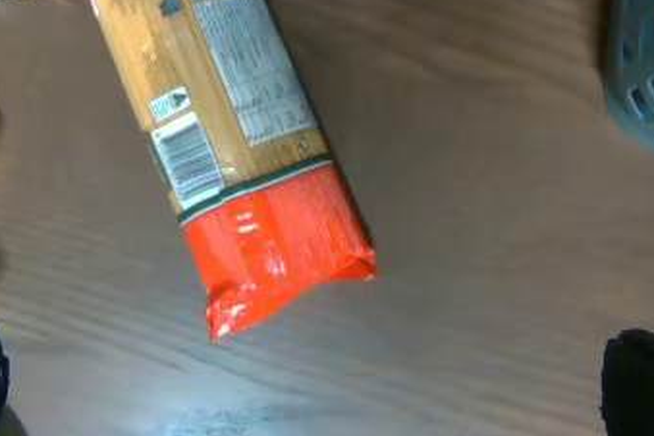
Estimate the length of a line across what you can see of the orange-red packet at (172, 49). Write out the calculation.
Actual span ≈ 8.6 cm
Edge pixels: (119, 70), (271, 13)
Span in pixels = sqrt((271 - 119)^2 + (70 - 13)^2) = 162 px
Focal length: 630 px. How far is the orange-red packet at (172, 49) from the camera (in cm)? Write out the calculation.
Distance = focal length * actual span / span in pixels = 630 * 8.6 / 162 = 33.4 cm
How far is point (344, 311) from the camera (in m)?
0.331
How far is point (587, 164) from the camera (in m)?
0.347
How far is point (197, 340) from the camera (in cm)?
32.7
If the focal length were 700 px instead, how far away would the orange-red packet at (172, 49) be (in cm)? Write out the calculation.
Distance = focal length * actual span / span in pixels = 700 * 8.6 / 162 = 37.2 cm
